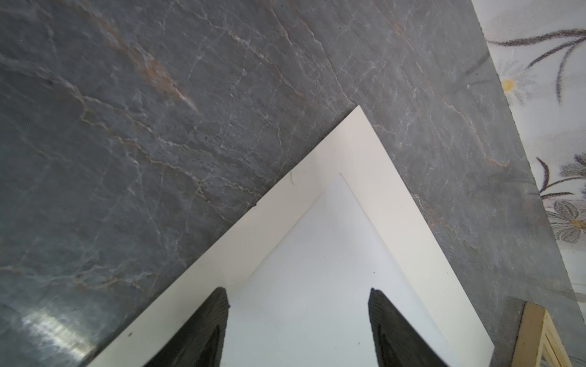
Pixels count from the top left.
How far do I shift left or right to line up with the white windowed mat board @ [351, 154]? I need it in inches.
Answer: 1.6 inches to the right
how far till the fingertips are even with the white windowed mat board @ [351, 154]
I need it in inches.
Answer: 3.5 inches
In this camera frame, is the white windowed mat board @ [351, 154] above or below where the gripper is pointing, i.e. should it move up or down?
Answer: up
